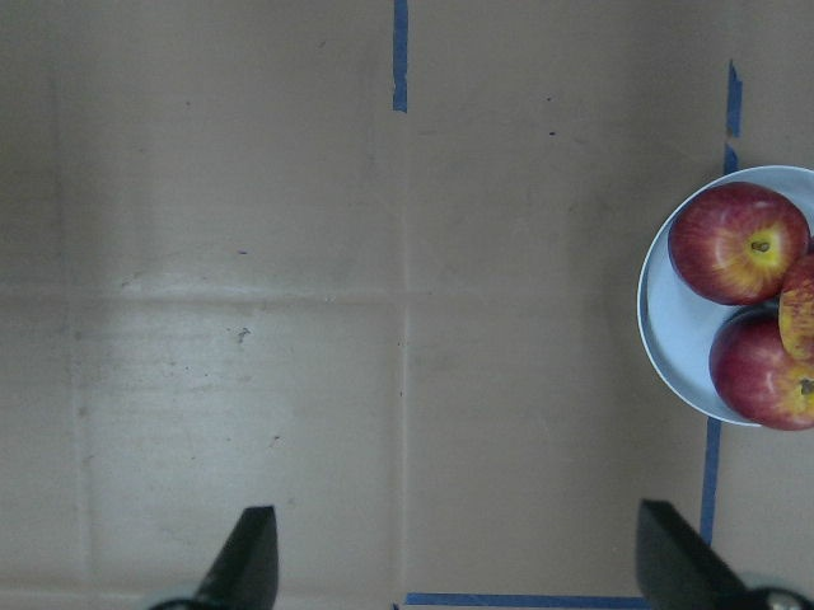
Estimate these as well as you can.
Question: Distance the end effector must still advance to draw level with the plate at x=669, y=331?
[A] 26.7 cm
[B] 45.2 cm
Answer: A

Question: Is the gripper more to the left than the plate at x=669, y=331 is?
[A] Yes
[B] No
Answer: A

